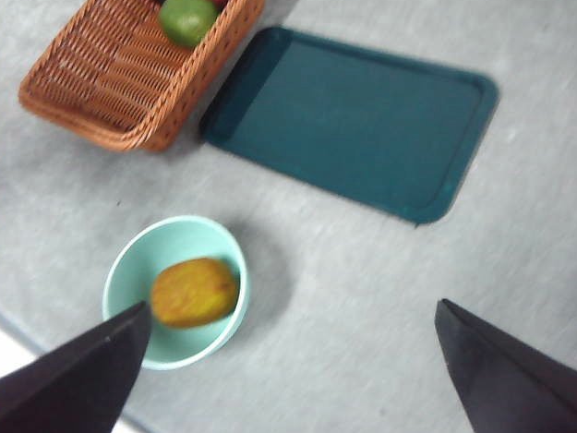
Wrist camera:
Distance from the point at <300, 400> to the dark rectangular tray near <351, 119>?
25.8 centimetres

Estimate the camera's range to the dark rectangular tray near <351, 119>.
40.8 centimetres

what is distance of the point at <262, 294> to the camera
36.8 centimetres

Estimate the distance from the camera to the bowl near <143, 271>.
36.9 centimetres

Depth reading at the point at <392, 189>?
37.0 centimetres

I'd like the distance from the camera to the point at <256, 396>.
33.7 centimetres

How far is the point at <266, 129> from the point at <392, 189>?
14.6 centimetres

